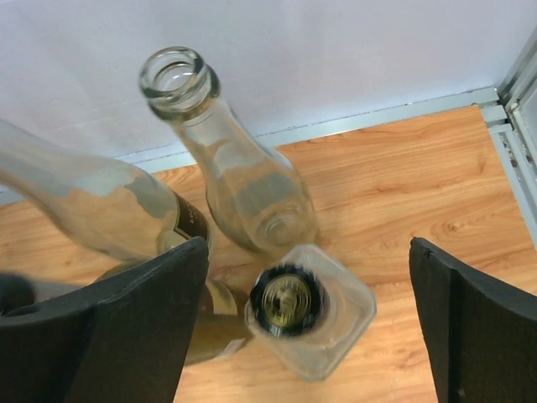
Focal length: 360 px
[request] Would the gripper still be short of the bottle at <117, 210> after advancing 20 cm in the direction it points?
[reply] No
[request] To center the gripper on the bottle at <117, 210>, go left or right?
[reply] Left
